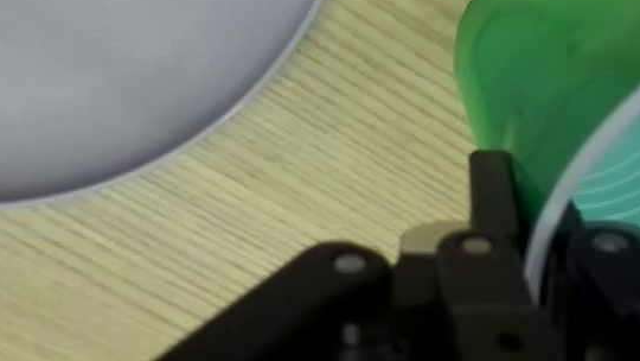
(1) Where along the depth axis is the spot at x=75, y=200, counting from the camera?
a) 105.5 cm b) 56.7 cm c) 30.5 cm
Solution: c
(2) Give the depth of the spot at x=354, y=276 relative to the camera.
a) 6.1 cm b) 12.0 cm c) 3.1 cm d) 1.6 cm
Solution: b
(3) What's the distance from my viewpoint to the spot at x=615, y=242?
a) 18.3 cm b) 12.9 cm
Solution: b
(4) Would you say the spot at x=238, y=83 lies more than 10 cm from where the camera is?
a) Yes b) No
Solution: a
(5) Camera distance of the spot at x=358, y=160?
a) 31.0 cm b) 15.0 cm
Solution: a
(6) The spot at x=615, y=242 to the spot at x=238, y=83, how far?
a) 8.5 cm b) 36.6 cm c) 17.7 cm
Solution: c
